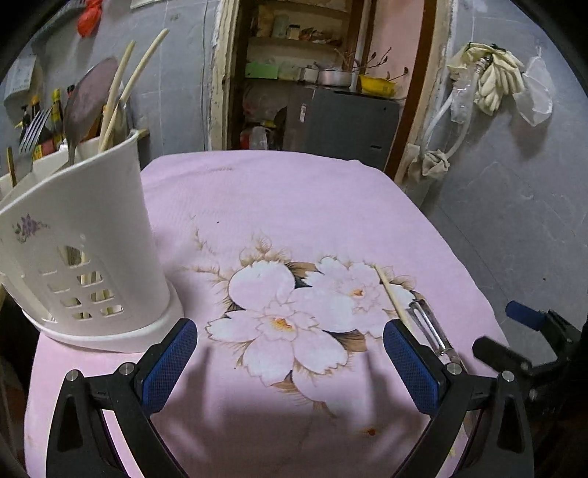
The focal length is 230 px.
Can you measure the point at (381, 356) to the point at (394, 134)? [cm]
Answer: My estimate is 124.3 centimetres.
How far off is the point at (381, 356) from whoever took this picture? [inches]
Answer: I'd say 5.6 inches.
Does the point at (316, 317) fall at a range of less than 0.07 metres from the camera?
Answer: No.
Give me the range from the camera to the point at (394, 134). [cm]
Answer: Estimated at 100.8 centimetres.
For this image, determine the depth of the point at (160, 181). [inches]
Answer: Looks like 10.5 inches.
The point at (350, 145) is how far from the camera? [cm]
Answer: About 102.2 centimetres from the camera.
